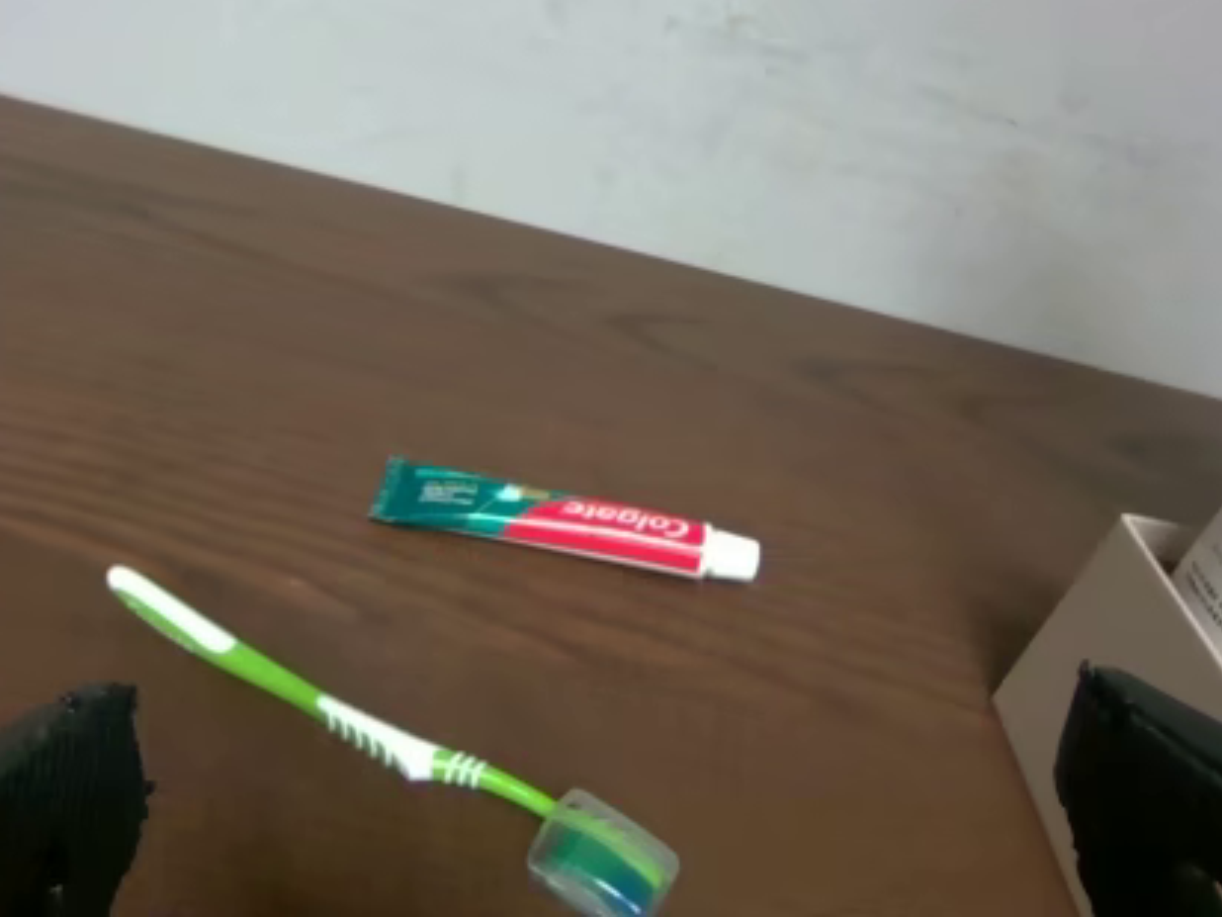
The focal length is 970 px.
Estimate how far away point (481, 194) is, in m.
0.611
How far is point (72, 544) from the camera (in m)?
0.316
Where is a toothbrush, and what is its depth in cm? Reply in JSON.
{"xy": [606, 862], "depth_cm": 25.2}
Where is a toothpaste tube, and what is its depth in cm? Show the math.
Position in the image: (467, 503)
Endpoints: (379, 487), (757, 565)
Span in the image = √((757 - 379)² + (565 - 487)²) = 386 px
Real span ≈ 14.7 cm
Depth = focal length × real span / span in the image = 970 × 14.7 / 386 = 36.9 cm
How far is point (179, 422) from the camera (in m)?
0.379
